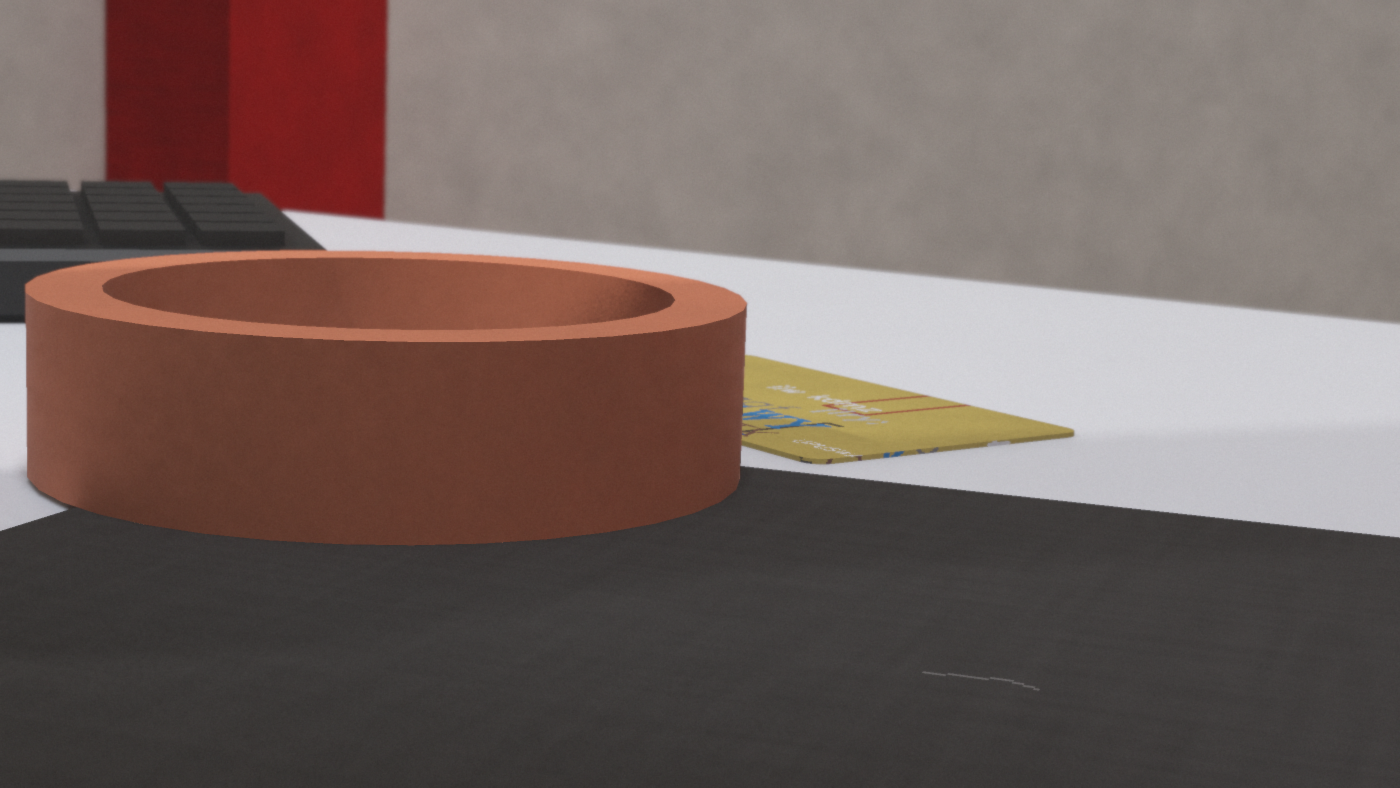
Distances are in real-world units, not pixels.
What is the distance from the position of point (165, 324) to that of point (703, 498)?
0.071 meters

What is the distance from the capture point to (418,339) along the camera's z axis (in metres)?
0.278

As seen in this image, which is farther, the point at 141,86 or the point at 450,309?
the point at 141,86

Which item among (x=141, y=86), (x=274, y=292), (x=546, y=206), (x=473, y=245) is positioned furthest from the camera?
(x=546, y=206)

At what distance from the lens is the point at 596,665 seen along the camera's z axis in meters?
0.234

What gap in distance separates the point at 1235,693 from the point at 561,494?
89 millimetres

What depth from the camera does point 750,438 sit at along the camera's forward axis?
14.01 inches

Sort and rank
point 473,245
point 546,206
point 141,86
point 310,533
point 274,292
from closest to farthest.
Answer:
point 310,533 < point 274,292 < point 473,245 < point 141,86 < point 546,206

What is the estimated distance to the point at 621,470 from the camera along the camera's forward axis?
11.47 inches

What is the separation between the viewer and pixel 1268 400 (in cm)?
41.5

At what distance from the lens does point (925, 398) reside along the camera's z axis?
39.8cm

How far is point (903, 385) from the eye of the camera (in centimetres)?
41.6

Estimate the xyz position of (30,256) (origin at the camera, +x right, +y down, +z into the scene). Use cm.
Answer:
(-12.4, -2.6, 44.7)

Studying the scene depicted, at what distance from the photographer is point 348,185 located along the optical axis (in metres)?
2.321

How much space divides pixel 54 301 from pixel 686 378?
0.079 metres

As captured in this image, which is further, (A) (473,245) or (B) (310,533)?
(A) (473,245)

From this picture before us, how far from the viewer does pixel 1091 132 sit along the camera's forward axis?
242.7cm

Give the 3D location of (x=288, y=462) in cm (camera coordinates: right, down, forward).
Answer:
(-4.8, 0.8, 27.9)

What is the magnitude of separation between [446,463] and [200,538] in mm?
30

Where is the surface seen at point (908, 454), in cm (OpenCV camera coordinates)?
(3.1, 0.9, 35.2)

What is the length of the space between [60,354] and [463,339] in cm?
5.2

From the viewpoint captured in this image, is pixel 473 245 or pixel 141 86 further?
pixel 141 86

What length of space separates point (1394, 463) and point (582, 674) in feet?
0.573
